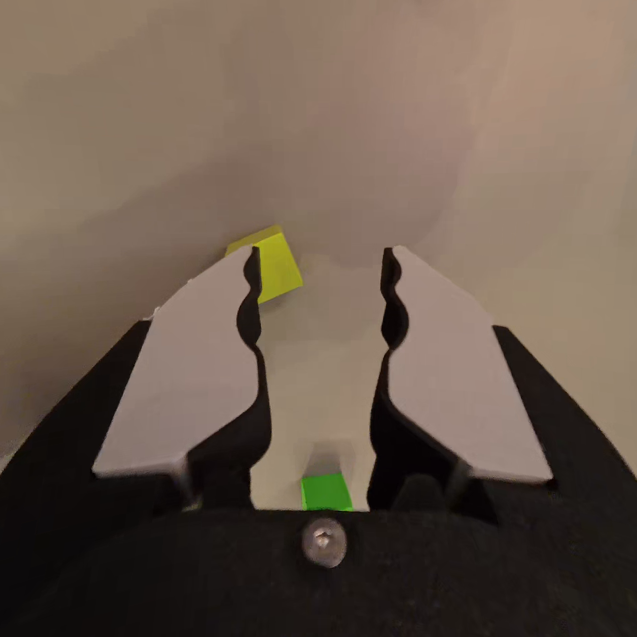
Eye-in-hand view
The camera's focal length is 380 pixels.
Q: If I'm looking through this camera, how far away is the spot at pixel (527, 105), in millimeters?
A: Approximately 172 mm.
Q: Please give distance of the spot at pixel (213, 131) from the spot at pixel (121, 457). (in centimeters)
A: It comes to 13.9 cm.
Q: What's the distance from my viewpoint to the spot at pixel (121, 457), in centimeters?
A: Depth: 6.5 cm.
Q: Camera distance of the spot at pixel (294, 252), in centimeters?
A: Around 18.4 cm.
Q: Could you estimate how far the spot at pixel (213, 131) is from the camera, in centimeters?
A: Somewhere near 15.6 cm.
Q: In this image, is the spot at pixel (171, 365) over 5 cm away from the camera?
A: Yep
